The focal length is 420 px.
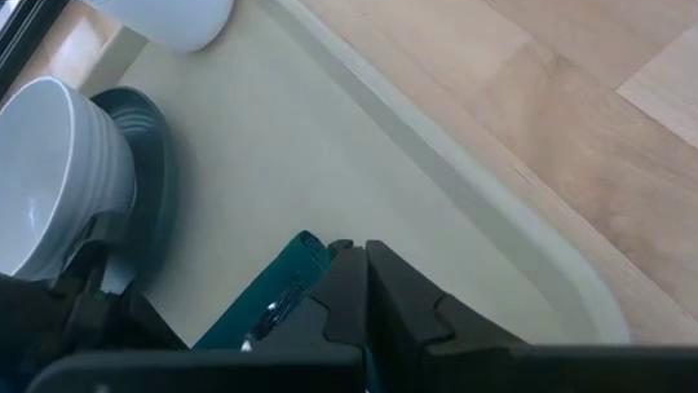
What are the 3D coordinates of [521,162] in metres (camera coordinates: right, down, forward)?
(0.080, -0.016, 0.198)

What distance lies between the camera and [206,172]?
0.989ft

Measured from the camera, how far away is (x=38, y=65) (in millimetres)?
498

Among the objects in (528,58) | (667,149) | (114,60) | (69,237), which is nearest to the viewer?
(667,149)

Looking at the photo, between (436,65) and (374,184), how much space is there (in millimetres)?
74

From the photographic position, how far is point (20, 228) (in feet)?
1.03

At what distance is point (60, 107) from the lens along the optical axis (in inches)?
11.87

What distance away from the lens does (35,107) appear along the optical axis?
301 mm

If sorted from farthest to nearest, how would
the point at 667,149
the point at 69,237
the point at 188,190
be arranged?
the point at 188,190 → the point at 69,237 → the point at 667,149

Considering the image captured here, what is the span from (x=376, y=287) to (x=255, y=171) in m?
0.21

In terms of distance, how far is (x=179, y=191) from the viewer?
31.1 cm

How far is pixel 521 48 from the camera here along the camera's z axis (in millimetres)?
209

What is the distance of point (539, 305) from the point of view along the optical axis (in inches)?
6.95

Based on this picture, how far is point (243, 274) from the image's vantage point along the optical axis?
0.26 meters

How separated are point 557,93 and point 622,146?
0.04 m

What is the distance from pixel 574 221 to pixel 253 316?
0.18 metres

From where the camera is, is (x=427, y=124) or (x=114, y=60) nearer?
(x=427, y=124)

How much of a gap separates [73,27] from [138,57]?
0.567 ft

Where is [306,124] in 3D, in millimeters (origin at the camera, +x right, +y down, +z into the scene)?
(-27, -46, 265)

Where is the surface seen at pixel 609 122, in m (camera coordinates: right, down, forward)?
(0.111, -0.032, 0.183)

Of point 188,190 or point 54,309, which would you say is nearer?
point 54,309

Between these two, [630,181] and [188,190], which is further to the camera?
[188,190]

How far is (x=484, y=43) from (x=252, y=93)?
0.16 metres
